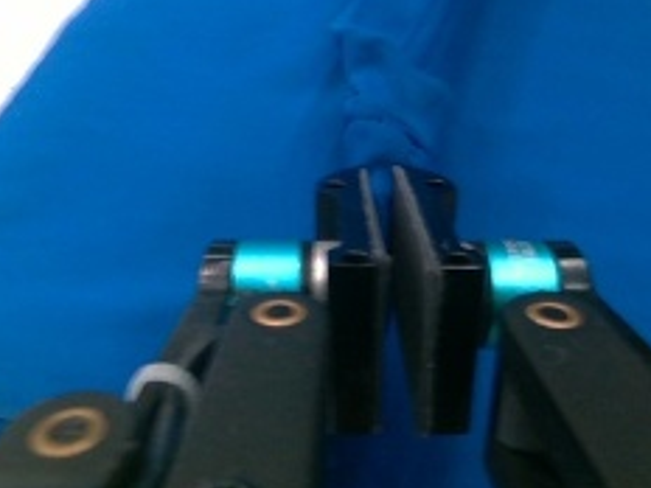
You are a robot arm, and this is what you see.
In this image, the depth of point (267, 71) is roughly sixteen centimetres.
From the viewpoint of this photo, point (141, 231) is thirteen centimetres away.
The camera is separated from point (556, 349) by seven centimetres.
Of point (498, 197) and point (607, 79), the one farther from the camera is point (607, 79).
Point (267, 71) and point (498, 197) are seven centimetres apart.
